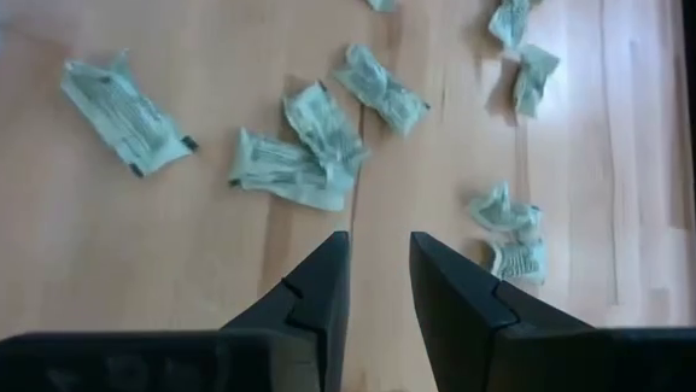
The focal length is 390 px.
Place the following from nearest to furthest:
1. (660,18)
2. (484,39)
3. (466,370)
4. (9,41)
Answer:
(466,370)
(9,41)
(484,39)
(660,18)

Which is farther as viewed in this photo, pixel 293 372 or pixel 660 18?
pixel 660 18

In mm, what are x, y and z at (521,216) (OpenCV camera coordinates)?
(107, 13, 242)

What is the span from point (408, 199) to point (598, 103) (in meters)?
0.207

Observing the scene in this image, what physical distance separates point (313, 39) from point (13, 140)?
5.37 inches

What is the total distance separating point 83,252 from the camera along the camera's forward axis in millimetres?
152

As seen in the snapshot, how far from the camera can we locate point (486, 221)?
0.241 m

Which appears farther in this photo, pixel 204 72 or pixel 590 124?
pixel 590 124

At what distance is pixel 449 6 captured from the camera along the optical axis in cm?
25.1

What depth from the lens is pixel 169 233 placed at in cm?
16.6

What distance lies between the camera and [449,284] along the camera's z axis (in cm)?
7.7

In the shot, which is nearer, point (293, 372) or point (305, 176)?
point (293, 372)

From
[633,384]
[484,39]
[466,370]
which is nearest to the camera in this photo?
[633,384]

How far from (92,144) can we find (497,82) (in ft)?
0.775

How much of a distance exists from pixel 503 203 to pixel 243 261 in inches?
6.08

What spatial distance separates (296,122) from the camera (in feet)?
0.620

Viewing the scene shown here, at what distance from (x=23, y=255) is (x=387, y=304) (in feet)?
0.520

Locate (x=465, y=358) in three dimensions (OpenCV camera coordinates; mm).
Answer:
(21, 29, 71)

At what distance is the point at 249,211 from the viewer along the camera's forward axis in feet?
0.597

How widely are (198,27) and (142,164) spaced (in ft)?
0.234

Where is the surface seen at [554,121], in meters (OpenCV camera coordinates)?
(0.151, -0.055, 0.286)

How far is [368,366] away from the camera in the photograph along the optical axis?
0.660 feet

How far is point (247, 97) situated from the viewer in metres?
0.187
